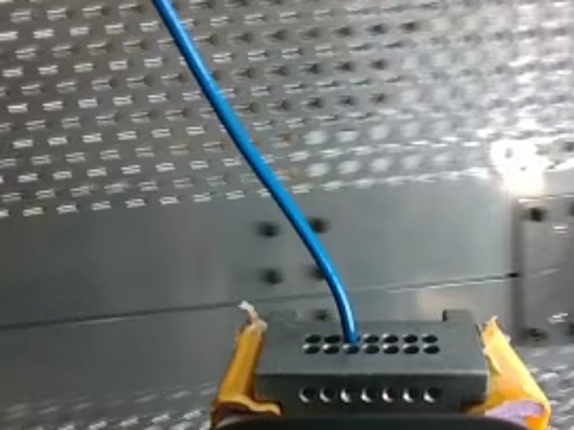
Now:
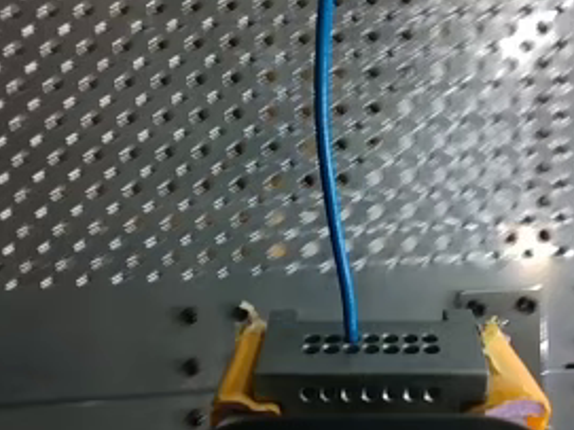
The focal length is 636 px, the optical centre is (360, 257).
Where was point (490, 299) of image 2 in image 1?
[548, 206]
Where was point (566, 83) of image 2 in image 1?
out of view
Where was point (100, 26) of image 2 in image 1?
out of view
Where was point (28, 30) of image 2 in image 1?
out of view
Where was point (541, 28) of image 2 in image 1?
out of view
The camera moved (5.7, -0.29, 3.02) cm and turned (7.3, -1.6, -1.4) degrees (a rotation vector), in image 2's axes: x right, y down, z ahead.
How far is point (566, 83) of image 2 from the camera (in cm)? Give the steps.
Same point in image 1: out of view, so can't triangulate
Estimated depth ≈ 37.6 cm
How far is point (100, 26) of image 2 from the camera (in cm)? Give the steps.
Same point in image 1: out of view, so can't triangulate
Estimated depth ≈ 36.0 cm
